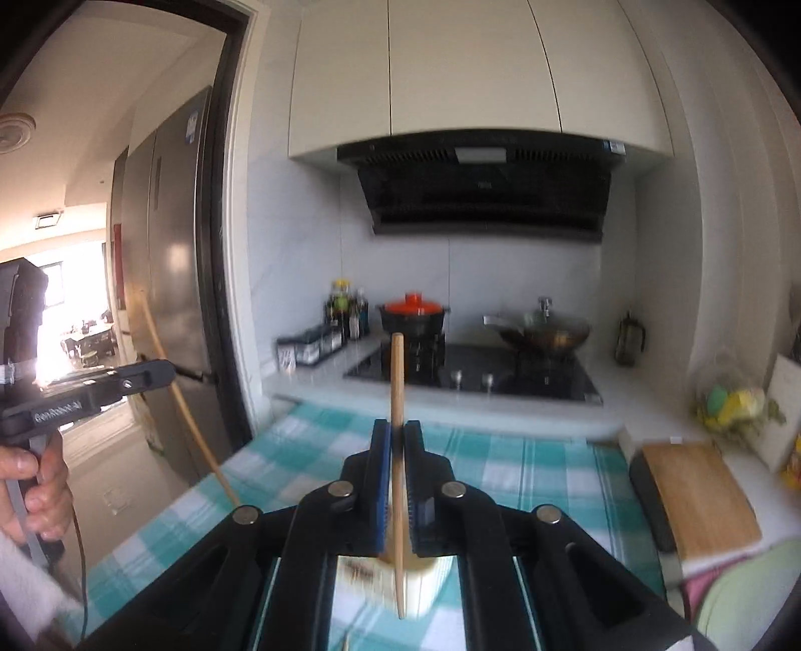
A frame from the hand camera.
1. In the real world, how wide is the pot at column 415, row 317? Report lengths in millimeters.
203
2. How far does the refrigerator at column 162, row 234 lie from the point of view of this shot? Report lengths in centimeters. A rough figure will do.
86
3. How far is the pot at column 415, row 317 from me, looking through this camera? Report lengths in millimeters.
946
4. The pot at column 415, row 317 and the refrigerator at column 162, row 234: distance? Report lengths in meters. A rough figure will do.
1.00
